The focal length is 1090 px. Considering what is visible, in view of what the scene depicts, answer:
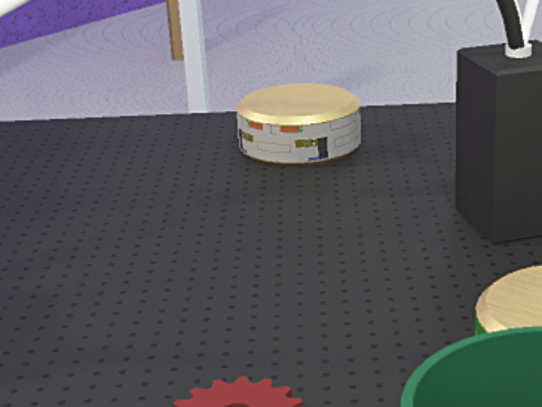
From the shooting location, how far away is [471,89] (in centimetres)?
59.8

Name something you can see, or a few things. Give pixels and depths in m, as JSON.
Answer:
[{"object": "can", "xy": [299, 124], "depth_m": 0.718}]

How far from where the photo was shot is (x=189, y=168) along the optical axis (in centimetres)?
74.2

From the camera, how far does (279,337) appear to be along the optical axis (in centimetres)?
52.1

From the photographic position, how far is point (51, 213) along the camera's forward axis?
68.4 centimetres

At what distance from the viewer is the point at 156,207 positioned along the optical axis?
683 millimetres

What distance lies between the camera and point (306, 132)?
0.720 m
